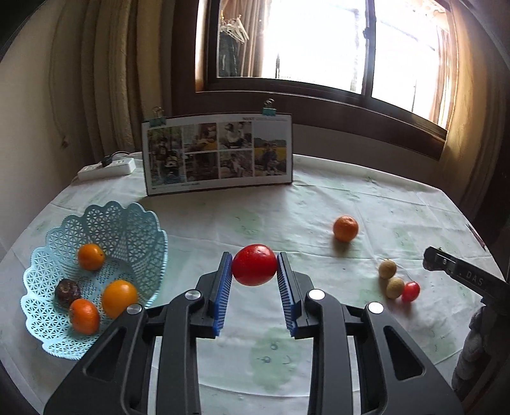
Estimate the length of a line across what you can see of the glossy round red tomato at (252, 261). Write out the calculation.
True size ≈ 2.6 cm
Endpoints: (247, 246), (261, 285)
Apparent size = √((261 − 247)² + (285 − 246)²) = 41 px
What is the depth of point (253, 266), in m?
0.109
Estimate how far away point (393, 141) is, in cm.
64.3
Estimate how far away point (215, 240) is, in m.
0.262
